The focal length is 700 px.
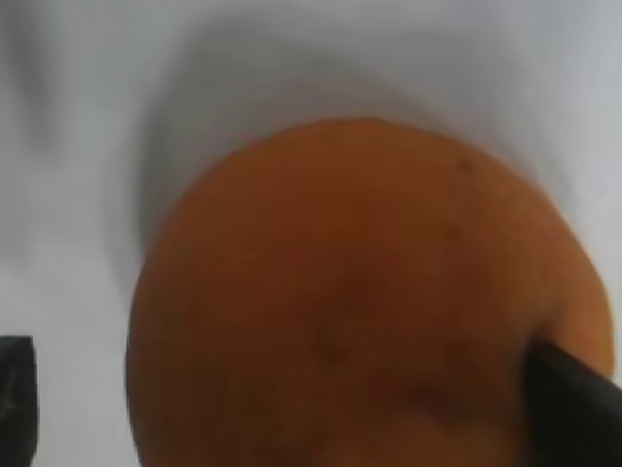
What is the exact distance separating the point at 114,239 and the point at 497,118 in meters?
0.09

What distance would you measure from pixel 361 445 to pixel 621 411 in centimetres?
3.5

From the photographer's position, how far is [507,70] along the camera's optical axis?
0.436 ft

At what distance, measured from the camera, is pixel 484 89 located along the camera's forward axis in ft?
0.44

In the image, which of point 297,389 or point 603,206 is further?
point 603,206

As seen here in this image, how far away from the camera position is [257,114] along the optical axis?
0.14 meters

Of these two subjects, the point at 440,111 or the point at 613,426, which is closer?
the point at 613,426

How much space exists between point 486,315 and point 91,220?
0.09 metres

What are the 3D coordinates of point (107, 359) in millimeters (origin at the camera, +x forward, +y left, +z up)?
(177, 51, -31)

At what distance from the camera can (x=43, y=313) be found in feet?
0.57

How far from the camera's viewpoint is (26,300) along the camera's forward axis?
0.17m

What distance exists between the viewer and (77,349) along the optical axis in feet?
0.58

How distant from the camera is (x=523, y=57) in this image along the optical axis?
0.430ft

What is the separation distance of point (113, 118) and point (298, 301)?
0.222 ft

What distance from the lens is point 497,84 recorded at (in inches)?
5.29

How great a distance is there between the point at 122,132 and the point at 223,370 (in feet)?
0.22

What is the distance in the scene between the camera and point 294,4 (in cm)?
13.4

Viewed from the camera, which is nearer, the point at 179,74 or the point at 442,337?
the point at 442,337

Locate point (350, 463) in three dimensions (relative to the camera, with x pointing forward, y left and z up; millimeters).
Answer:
(102, -6, -32)

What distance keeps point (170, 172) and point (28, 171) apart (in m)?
0.03

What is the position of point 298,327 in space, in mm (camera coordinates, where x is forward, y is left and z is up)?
(109, 2, -15)
